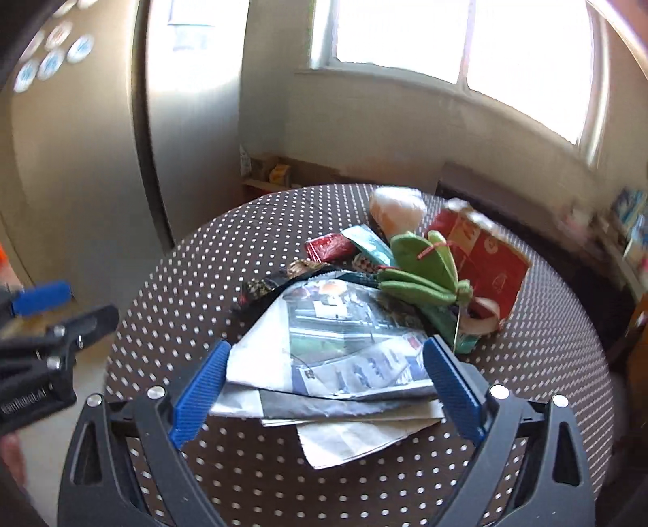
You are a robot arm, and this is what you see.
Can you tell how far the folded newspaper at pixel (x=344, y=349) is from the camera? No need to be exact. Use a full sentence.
In camera coordinates, the folded newspaper at pixel (x=344, y=349) has a depth of 13 centimetres.
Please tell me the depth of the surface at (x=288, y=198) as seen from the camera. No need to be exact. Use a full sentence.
Relative to the camera, the surface at (x=288, y=198) sits at a depth of 36 centimetres.
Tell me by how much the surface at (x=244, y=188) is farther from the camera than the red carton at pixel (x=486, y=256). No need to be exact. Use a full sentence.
Behind the red carton at pixel (x=486, y=256), at a greater camera distance, sits the surface at (x=244, y=188), by 116 centimetres.
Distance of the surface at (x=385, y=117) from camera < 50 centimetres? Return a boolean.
false
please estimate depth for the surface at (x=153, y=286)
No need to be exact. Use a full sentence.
The surface at (x=153, y=286) has a depth from the camera of 20 centimetres.
